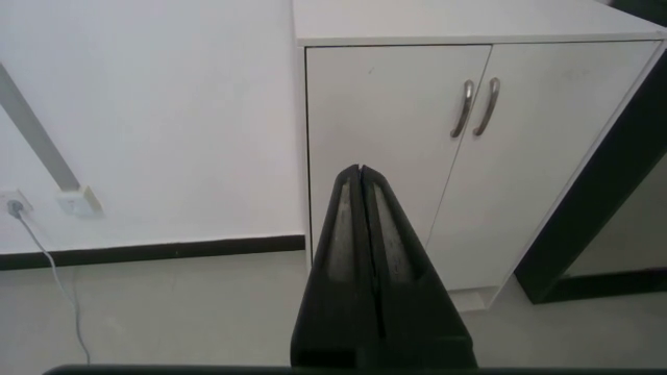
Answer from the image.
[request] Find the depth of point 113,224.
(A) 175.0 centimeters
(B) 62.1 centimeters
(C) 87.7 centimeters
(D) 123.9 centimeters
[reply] (C) 87.7 centimeters
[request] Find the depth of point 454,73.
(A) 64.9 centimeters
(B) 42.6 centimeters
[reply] (B) 42.6 centimeters
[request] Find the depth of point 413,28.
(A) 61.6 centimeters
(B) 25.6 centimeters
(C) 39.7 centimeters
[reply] (C) 39.7 centimeters
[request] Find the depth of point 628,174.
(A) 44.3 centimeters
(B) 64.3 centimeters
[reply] (B) 64.3 centimeters
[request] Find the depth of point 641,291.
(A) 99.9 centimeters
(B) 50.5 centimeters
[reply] (A) 99.9 centimeters
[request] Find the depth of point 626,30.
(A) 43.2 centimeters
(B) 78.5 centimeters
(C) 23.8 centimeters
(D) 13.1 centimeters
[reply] (A) 43.2 centimeters
